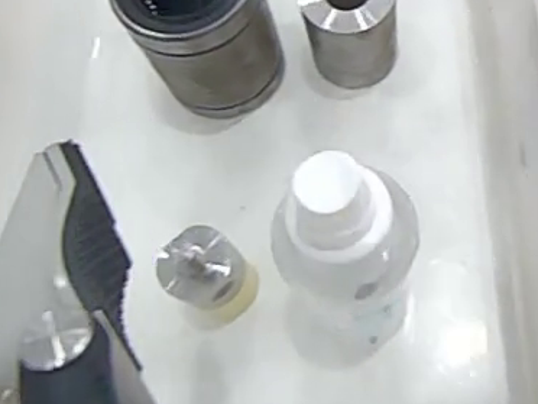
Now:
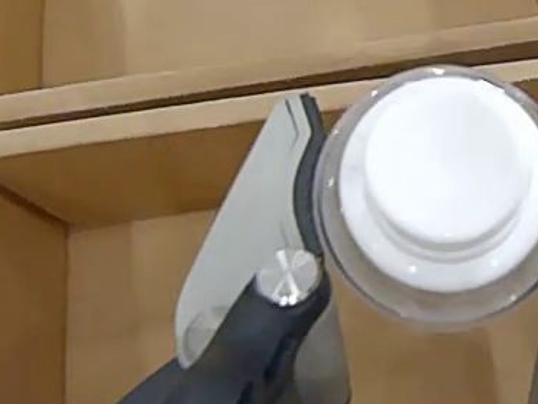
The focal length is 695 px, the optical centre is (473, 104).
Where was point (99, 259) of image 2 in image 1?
out of view
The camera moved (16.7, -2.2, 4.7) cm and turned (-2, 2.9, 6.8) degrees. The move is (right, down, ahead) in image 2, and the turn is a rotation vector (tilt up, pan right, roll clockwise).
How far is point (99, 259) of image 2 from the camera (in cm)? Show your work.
Match in image 1: out of view, so can't triangulate
Depth ≈ 24.4 cm
